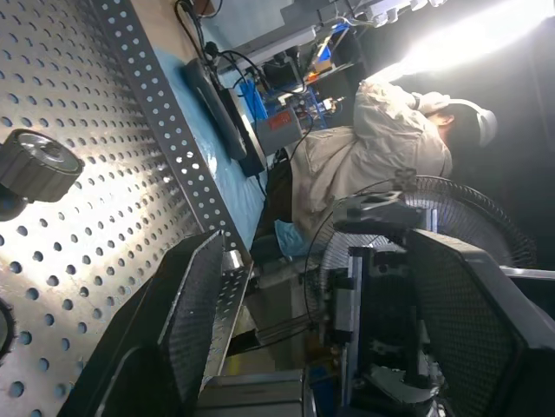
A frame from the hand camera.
Operator: The roller @ (35, 165) or the seated person @ (389, 130), farther from camera? Reply in plain English.
Robot: Of the roller @ (35, 165) and the seated person @ (389, 130), the more remote from the camera is the seated person.
Operator: The point at (45, 306) — depth? Reply in plain English.
Robot: Measured from the camera, the point at (45, 306) is 15.9 cm away.
Operator: Find the depth of the point at (509, 372). Reply in plain English.
Robot: The point at (509, 372) is at a depth of 6.0 cm.
Operator: Taking depth into account, what's the distance between the seated person @ (389, 130) and the roller @ (35, 165)? Reply in plain English.
Robot: Measured in 3D, the distance from the seated person @ (389, 130) to the roller @ (35, 165) is 103.5 cm.
Operator: Is the point at (243, 115) or the point at (37, 104) the nearer one? Reply in plain English.
Robot: In this photo, of the point at (243, 115) and the point at (37, 104), the one closer to the camera is the point at (37, 104).
Operator: what depth is the point at (431, 168) at
Reply in plain English.
Robot: The point at (431, 168) has a depth from the camera of 106.5 cm.
Operator: So which is further, the point at (50, 358) or the point at (316, 179)? Reply in plain English.
Robot: Looking at the point at (50, 358) and the point at (316, 179), the one further back is the point at (316, 179).
